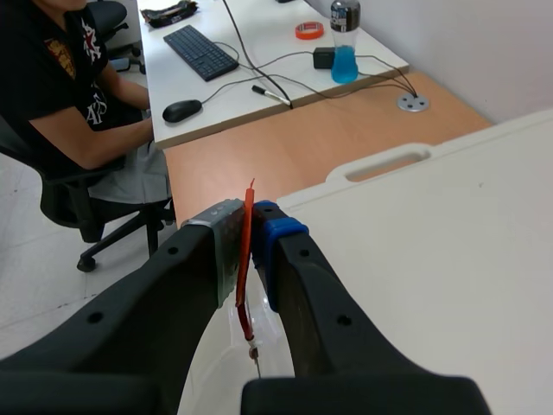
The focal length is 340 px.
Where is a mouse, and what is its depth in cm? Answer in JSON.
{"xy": [181, 110], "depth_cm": 85.7}
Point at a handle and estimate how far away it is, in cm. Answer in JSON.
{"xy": [416, 151], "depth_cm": 39.7}
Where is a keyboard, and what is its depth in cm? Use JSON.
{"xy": [204, 56], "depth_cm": 104.5}
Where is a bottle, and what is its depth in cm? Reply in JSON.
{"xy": [348, 16], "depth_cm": 75.0}
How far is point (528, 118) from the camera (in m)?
0.40
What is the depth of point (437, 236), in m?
0.32
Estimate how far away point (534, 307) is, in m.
0.27
